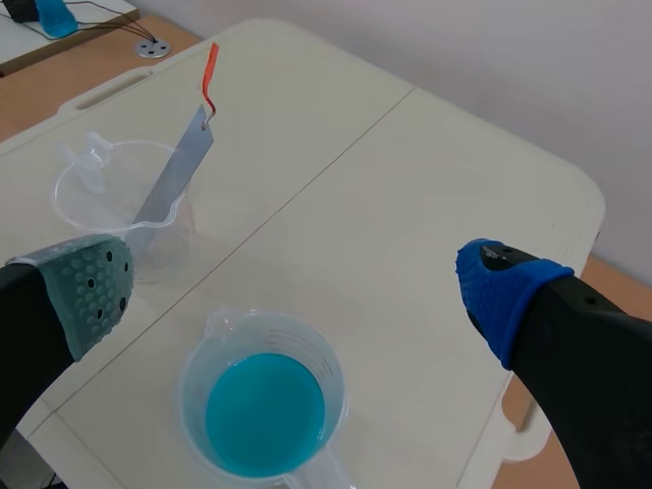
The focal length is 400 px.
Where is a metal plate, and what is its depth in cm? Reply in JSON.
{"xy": [146, 48], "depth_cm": 88.7}
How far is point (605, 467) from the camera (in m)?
0.067
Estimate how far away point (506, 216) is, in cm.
42.6
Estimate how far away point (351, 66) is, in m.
0.545
